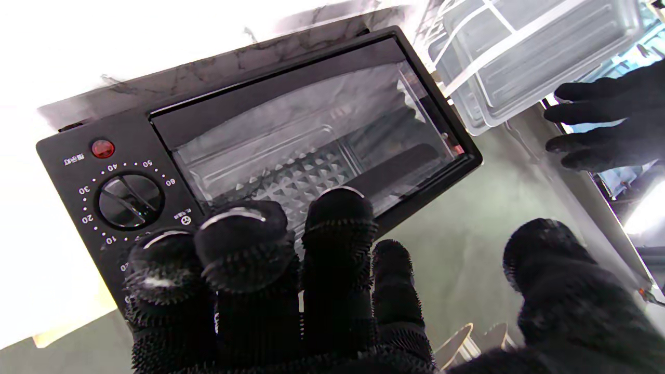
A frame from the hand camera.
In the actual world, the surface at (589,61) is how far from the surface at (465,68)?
Measured point to point, the surface at (589,61) and the surface at (465,68) are 18.5cm apart.
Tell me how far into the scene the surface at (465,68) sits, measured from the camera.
Along the camera's viewing axis, the surface at (465,68) is 32.1cm out.
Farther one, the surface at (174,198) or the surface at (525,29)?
For the surface at (174,198) versus the surface at (525,29), the deeper object is the surface at (525,29).
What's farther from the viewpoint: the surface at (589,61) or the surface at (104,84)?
Checking the surface at (589,61) against the surface at (104,84), the farther from the camera turns out to be the surface at (589,61).
